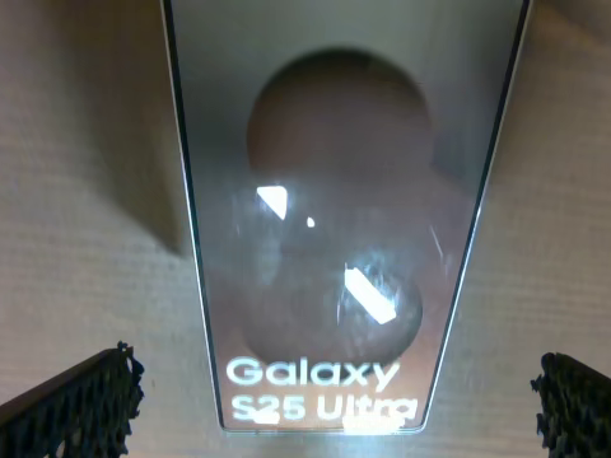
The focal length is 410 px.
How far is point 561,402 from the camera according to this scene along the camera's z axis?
0.078 metres

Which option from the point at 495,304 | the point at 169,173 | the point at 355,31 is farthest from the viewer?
the point at 495,304

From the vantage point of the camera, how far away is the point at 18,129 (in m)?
0.107

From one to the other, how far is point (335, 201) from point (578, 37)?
0.073 m

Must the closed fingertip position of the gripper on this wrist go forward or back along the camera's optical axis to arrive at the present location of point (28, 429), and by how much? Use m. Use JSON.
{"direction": "back", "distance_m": 0.026}

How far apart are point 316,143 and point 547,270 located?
0.090 metres

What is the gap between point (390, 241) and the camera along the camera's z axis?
114 mm

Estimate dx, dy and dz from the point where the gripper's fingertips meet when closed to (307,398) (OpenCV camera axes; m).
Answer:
(-0.008, 0.026, 0.050)

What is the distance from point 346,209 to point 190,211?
41 millimetres

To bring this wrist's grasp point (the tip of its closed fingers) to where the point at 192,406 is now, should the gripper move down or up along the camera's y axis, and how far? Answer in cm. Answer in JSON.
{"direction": "down", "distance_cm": 3.3}

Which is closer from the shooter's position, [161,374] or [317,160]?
[317,160]

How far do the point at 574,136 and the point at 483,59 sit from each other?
40 mm

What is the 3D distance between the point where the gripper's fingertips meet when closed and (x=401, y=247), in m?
0.039

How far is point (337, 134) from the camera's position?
3.95 inches

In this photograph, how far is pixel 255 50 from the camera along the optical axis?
0.300 feet

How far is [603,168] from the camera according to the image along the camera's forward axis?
4.41 inches

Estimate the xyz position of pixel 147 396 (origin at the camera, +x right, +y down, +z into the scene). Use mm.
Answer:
(-57, 61, 155)

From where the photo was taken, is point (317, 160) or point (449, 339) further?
point (449, 339)

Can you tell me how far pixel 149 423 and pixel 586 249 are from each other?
169 millimetres

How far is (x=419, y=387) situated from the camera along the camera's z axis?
0.142 meters

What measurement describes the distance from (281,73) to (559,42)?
6.9 cm

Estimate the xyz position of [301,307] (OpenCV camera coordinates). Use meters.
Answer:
(-0.001, 0.024, 0.126)

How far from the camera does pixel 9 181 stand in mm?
114

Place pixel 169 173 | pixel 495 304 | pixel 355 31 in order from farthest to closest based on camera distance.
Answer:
1. pixel 495 304
2. pixel 169 173
3. pixel 355 31

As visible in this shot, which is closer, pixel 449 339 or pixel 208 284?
pixel 208 284

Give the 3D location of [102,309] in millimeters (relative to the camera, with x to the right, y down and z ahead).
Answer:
(-63, 25, 135)

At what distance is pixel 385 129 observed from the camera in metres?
0.100
